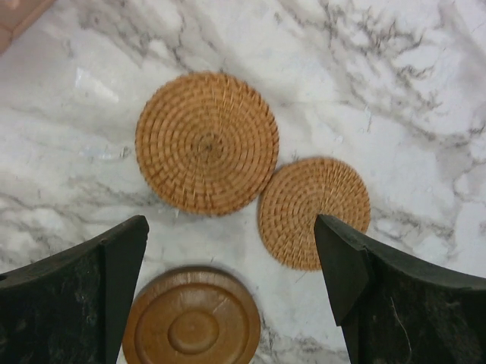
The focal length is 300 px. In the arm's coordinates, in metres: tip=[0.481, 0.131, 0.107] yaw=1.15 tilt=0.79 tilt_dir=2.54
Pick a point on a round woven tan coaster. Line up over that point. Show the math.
Round woven tan coaster: pixel (206, 138)
Spot straight below the gripper: (213, 196)
Offset right in the picture ≈ -0.005 m
Offset up in the picture ≈ 0.044 m
Picture right, in the arm's axes = (cos(yaw), sin(yaw)) = (cos(1.15), sin(1.15)) = (0.408, 0.913)
Picture up, in the arm's axes = (-sin(yaw), cos(yaw)) = (-0.913, 0.408)
Move = offset right × picture right + offset up × picture up = -0.005 × (0.408, 0.913) + 0.044 × (-0.913, 0.408) = (-0.042, 0.013) m
New position = tip + move = (0.481, 0.131) + (-0.042, 0.013) = (0.439, 0.144) m
Distance to move = √((-0.042)² + 0.013²) = 0.044 m
Lined up before the move (within 0.02 m)? 0.044 ≥ 0.02, so no
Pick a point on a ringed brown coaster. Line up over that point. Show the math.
Ringed brown coaster: pixel (194, 316)
Spot straight below the gripper: (213, 196)
Offset right in the picture ≈ -0.016 m
Offset up in the picture ≈ -0.098 m
Picture right, in the arm's axes = (cos(yaw), sin(yaw)) = (cos(1.15), sin(1.15)) = (0.408, 0.913)
Picture up, in the arm's axes = (-sin(yaw), cos(yaw)) = (-0.913, 0.408)
Move = offset right × picture right + offset up × picture up = -0.016 × (0.408, 0.913) + (-0.098) × (-0.913, 0.408) = (0.083, -0.055) m
New position = tip + move = (0.481, 0.131) + (0.083, -0.055) = (0.564, 0.076) m
Distance to move = √(0.083² + (-0.055)²) = 0.100 m
Lined up before the move (within 0.02 m)? 0.100 ≥ 0.02, so no
